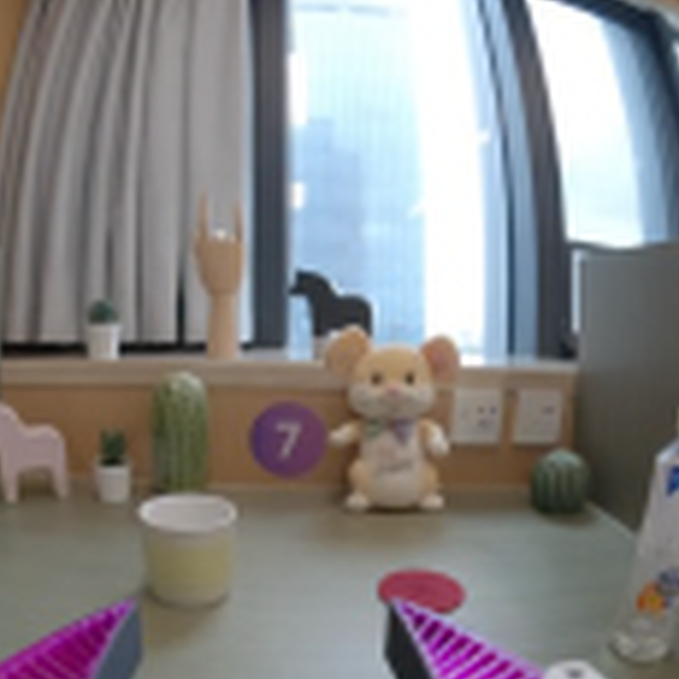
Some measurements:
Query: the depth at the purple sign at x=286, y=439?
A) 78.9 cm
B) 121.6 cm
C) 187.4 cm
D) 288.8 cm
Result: A) 78.9 cm
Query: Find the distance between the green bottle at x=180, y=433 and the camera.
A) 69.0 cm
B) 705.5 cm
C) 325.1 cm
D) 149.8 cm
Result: A) 69.0 cm
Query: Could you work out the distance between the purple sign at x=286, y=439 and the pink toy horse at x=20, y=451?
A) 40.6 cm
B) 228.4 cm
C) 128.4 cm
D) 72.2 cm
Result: A) 40.6 cm
